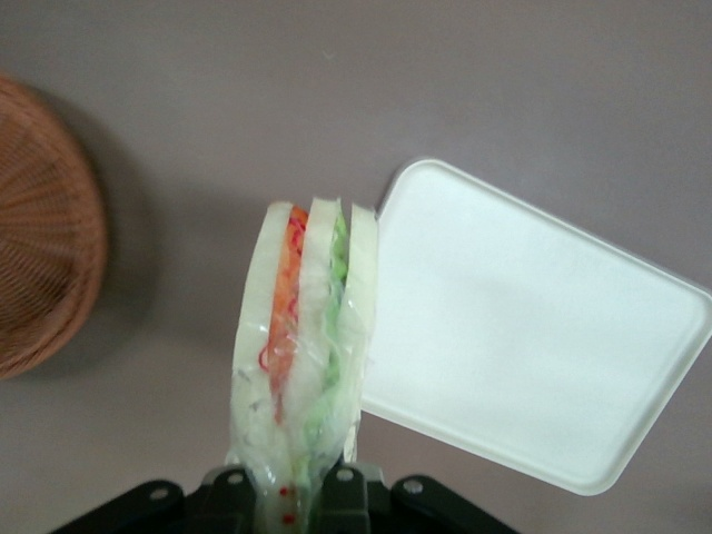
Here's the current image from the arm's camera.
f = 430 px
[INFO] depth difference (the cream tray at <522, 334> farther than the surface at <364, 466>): 33.4 cm
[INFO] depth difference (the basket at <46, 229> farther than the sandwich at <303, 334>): 27.0 cm
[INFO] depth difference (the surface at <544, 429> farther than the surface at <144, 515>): 38.7 cm
